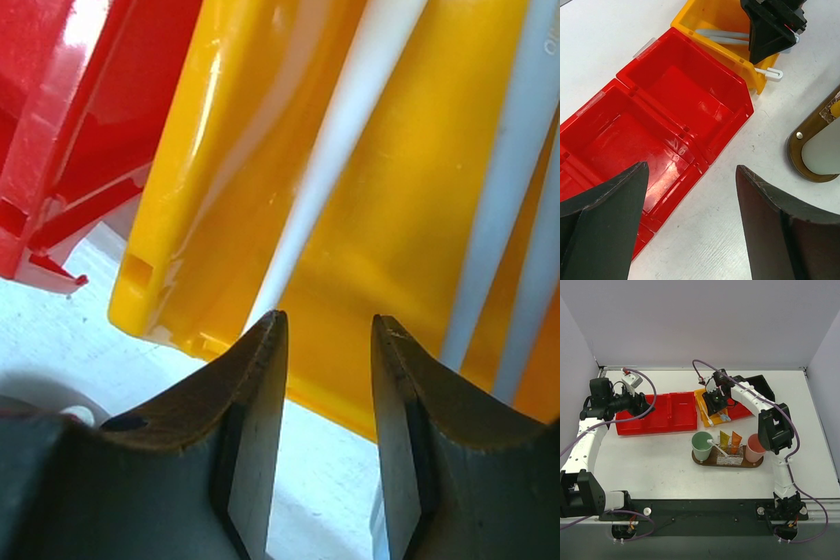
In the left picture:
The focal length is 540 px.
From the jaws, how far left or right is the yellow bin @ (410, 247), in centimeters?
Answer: 2.7 cm to the right
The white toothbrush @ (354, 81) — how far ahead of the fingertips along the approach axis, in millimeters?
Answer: 33 mm
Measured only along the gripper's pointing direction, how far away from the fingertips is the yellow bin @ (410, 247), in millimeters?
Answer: 35 mm
